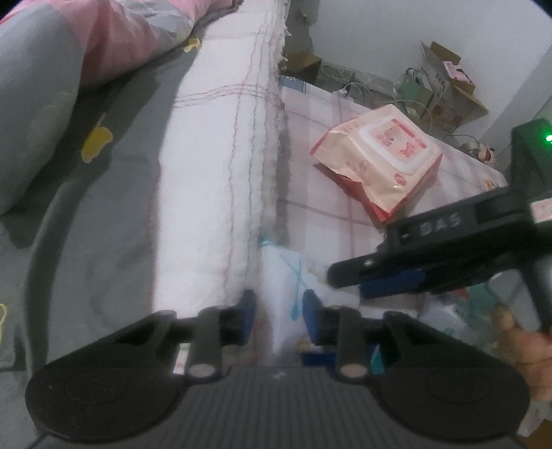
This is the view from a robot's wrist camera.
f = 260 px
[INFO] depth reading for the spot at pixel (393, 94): 1374 mm
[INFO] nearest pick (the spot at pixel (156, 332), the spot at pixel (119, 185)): the spot at pixel (156, 332)
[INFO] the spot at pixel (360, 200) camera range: 274 mm
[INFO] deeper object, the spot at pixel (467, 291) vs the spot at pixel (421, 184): the spot at pixel (421, 184)
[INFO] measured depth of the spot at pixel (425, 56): 1178 mm
